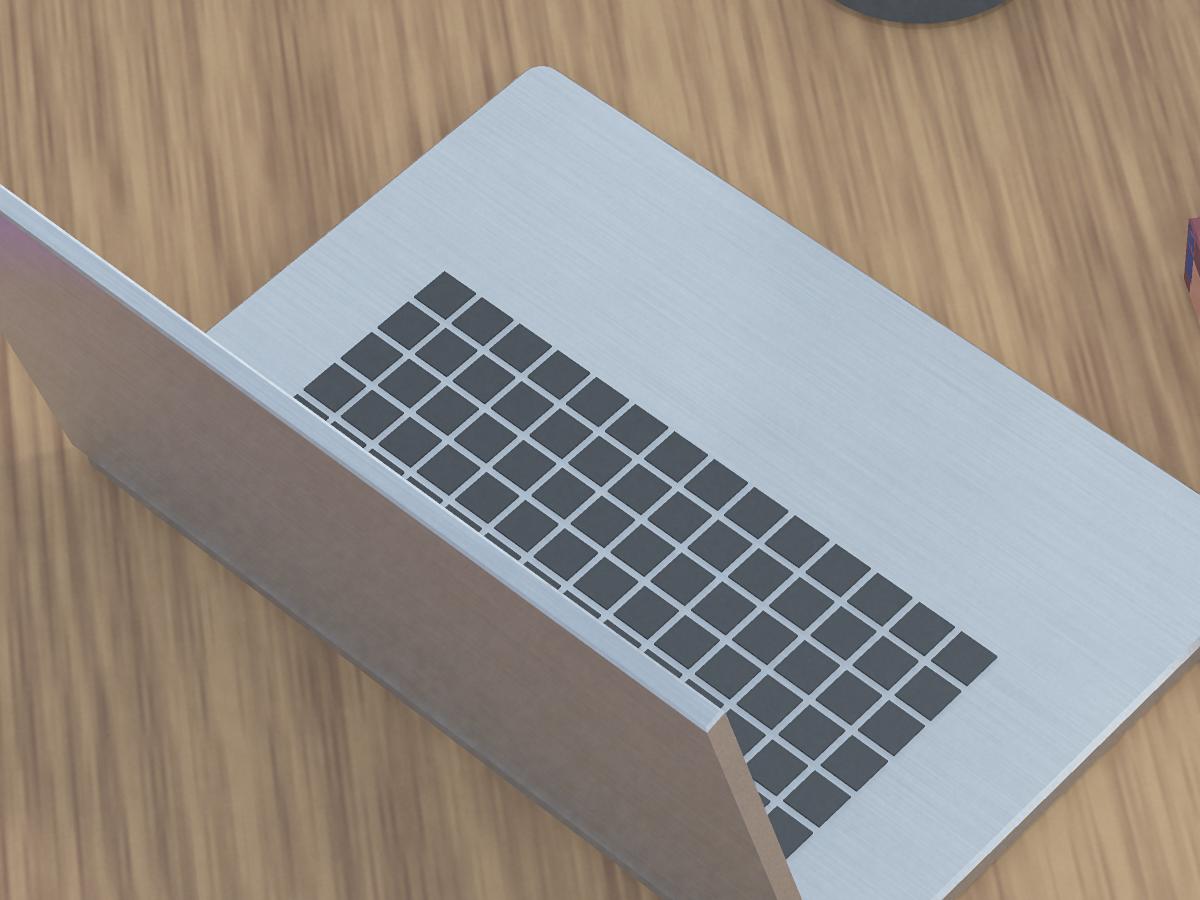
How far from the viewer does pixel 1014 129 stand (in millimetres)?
1743

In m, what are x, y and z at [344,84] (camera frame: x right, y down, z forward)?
(-0.098, -0.140, 1.773)

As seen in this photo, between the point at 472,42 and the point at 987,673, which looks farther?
the point at 472,42

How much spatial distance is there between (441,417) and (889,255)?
18.2 cm

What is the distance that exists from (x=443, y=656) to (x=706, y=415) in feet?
0.660

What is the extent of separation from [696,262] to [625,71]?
11.1cm

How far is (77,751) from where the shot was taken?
158.8cm

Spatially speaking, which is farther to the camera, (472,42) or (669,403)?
(472,42)

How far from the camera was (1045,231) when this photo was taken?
1711 mm

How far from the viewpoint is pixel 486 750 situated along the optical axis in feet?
5.111

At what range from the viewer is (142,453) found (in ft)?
5.185

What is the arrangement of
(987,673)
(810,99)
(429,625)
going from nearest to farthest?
(429,625) → (987,673) → (810,99)

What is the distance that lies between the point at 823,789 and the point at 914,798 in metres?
0.030

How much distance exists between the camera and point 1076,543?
1.608 meters

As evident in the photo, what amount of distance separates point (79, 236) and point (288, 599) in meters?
0.206

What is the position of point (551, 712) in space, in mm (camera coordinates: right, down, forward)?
(-15, 81, 1437)

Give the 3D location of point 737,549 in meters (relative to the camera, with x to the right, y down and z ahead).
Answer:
(0.048, 0.035, 1.612)

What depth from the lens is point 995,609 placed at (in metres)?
1.592

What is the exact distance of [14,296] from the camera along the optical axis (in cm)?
152.6

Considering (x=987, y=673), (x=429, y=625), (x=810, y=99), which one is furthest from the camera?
(x=810, y=99)

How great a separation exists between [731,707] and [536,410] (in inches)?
5.77

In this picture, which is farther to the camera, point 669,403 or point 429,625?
point 669,403

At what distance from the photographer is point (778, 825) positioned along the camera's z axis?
154.1cm
